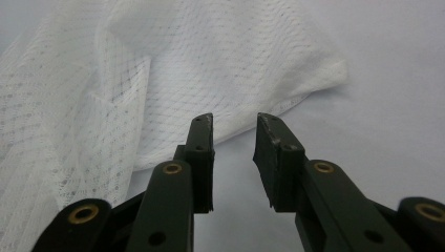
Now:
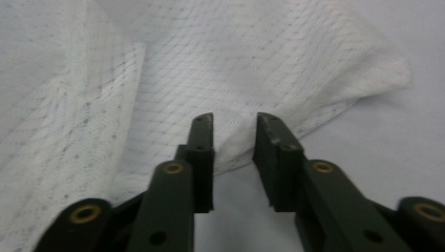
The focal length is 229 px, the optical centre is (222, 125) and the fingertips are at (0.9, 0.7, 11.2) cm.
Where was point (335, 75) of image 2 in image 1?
[291, 72]
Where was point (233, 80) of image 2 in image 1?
[215, 79]
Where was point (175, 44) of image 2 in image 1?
[174, 54]
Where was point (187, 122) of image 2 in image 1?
[180, 115]
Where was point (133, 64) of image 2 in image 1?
[143, 73]
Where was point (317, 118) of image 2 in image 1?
[280, 109]
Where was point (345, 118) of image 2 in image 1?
[301, 108]
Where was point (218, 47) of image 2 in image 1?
[204, 54]
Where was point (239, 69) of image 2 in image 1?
[219, 70]
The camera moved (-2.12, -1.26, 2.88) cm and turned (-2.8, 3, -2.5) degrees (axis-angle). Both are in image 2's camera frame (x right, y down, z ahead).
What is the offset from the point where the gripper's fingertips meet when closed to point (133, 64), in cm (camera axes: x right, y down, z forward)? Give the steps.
In image 1: (143, 73)
Lens distortion: small
Without the rotation = (143, 73) rotated by (2.8, -3, 2.5) degrees = (131, 56)
Parallax in y = 56 - 64 = -8 px, too small to triangulate
Depth by eye ≈ 15.5 cm
Right of the camera = (x - centre x) × depth / focal length = (133 - 222) × 15.5 / 229 = -6.0 cm
Down from the camera = (y - centre y) × depth / focal length = (64 - 125) × 15.5 / 229 = -4.1 cm
From the fingertips = (right, down, depth) - fingertips = (-6.0, -4.1, 15.5) - (0.9, 0.7, 11.2) = (-6.9, -4.8, 4.3) cm
Would closing now pinch that exact spot? no
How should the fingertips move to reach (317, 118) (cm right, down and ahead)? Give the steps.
In image 1: (280, 109)
Lens distortion: small
Without the rotation = (280, 109) rotated by (2.8, -3, 2.5) degrees = (268, 100)
Parallax in x = 268 - 317 = -49 px
Pixels from centre = 268 - 222 = 46 px
Depth = (focal length × move right - pixels from centre × move ahead) / parallax = (229 × (-2.12) - 46 × 2.88) / (-49) = (-485.48 - 132.48) / (-49) = -617.96 / (-49) = 12.6 cm
Right of the camera = (x - centre x) × depth / focal length = (317 - 222) × 12.6 / 229 = 5.2 cm
Down from the camera = (y - centre y) × depth / focal length = (118 - 125) × 12.6 / 229 = -0.4 cm
From the fingertips = (right, down, depth) - fingertips = (5.2, -0.4, 12.6) - (0.9, 0.7, 11.2) = (4.3, -1.1, 1.4) cm
Would closing now pinch that exact spot? no
